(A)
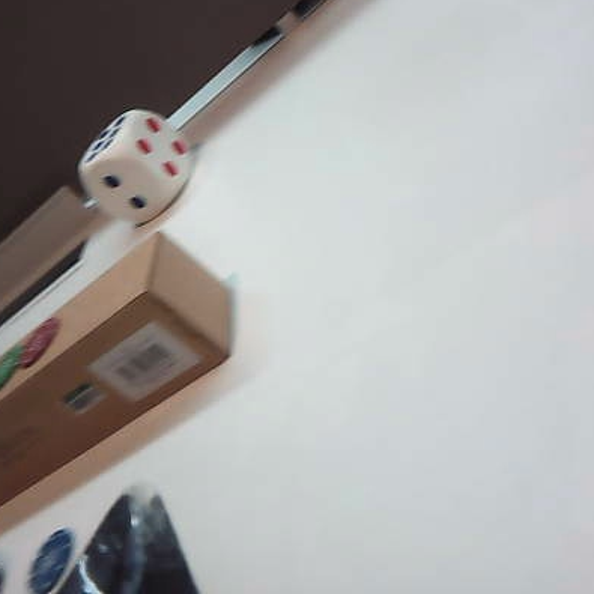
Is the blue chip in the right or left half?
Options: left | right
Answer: left
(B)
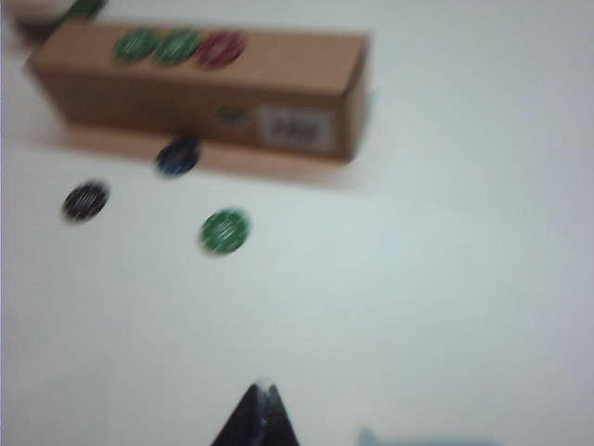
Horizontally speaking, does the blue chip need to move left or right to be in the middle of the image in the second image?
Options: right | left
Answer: right
